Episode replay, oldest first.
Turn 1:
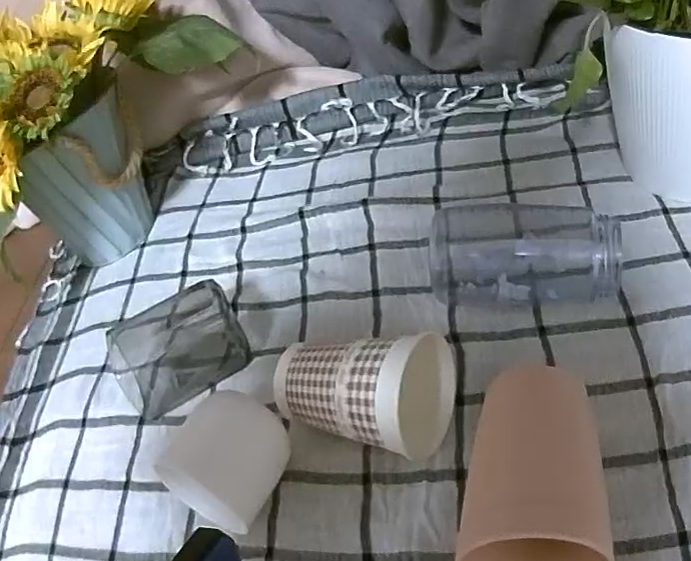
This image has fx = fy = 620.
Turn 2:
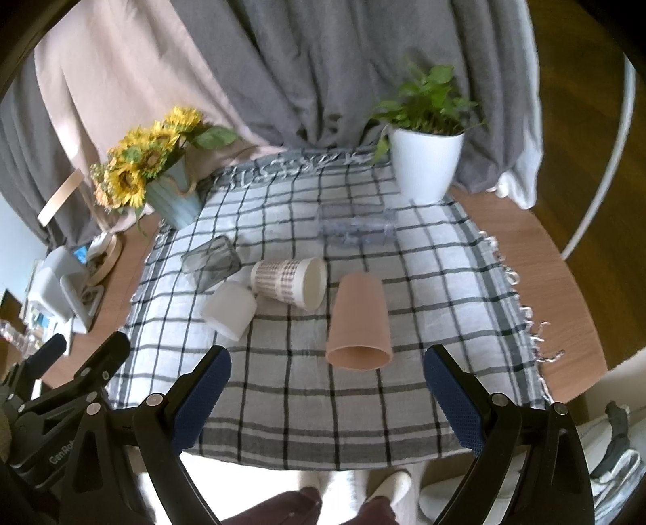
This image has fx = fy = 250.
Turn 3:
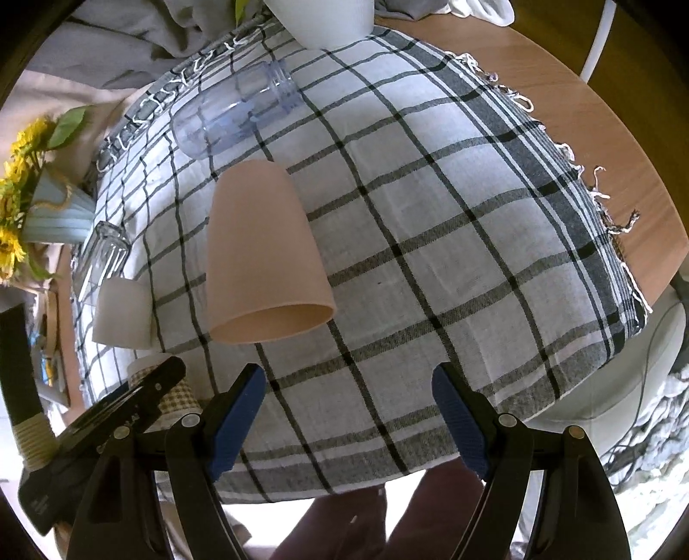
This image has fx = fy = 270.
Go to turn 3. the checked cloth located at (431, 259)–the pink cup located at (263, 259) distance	10 cm
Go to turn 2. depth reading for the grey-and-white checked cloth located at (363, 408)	26 cm
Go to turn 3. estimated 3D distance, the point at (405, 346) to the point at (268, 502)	18 cm
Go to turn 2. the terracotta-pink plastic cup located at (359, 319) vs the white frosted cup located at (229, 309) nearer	The terracotta-pink plastic cup
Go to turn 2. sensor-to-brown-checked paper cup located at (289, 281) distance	31 cm
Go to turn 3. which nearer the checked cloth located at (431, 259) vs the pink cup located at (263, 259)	The pink cup
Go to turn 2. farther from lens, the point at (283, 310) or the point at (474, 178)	The point at (474, 178)
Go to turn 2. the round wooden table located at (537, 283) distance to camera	31 cm
